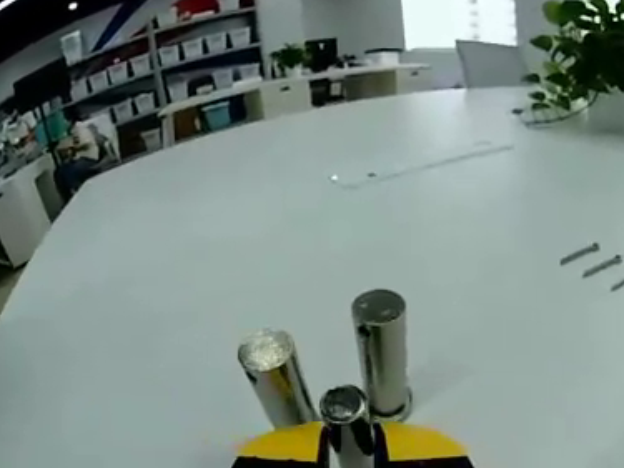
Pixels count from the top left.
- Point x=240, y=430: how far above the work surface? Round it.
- Its height is 0.00 m.
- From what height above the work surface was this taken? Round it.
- The camera is at 0.15 m.
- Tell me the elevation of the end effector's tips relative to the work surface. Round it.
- I'd estimate 0.03 m.
